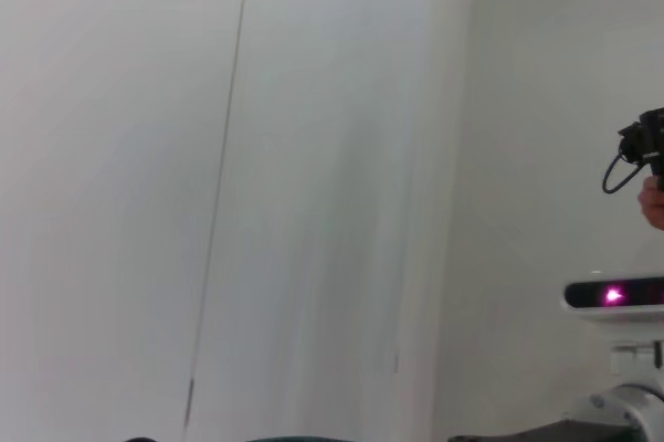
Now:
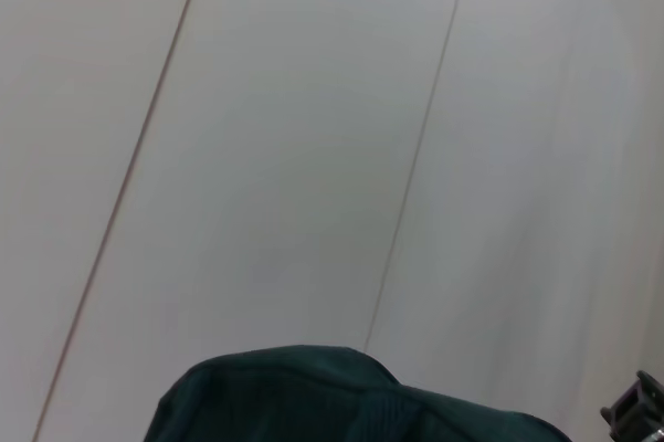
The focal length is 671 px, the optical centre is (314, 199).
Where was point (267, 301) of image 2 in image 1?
[67, 292]
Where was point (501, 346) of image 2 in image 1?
[331, 276]
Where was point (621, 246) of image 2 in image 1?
[426, 153]
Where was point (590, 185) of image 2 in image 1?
[398, 96]
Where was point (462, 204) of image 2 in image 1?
[284, 134]
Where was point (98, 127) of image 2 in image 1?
out of view
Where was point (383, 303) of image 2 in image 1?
[211, 260]
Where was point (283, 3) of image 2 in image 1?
out of view
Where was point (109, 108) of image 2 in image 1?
out of view
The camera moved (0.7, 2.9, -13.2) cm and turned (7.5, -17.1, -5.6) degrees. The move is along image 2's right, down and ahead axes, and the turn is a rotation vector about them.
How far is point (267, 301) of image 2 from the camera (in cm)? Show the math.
Match in image 1: (67, 292)
Lens distortion: small
Without the rotation = (67, 292) rotated by (-7.5, 17.1, 5.6) degrees = (263, 361)
Disparity in y = 361 − 301 = 60 px
Pixels from centre = 361 − 199 = 162 px
Depth = (focal length × move down − pixels from centre × move ahead) ÷ disparity = (671 × 2.9 − 162 × (-13.2)) ÷ 60 = (1945.9 − (-2138.4)) ÷ 60 = 4084.3 ÷ 60 = 68.1 cm
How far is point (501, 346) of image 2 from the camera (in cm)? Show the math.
Match in image 1: (331, 276)
Lens distortion: small
Without the rotation = (331, 276) rotated by (-7.5, 17.1, 5.6) degrees = (529, 386)
Disparity in y = 386 − 346 = 40 px
Pixels from centre = 386 − 199 = 187 px
Depth = (focal length × move down − pixels from centre × move ahead) ÷ disparity = (671 × 2.9 − 187 × (-13.2)) ÷ 40 = (1945.9 − (-2468.4)) ÷ 40 = 4414.3 ÷ 40 = 110.4 cm
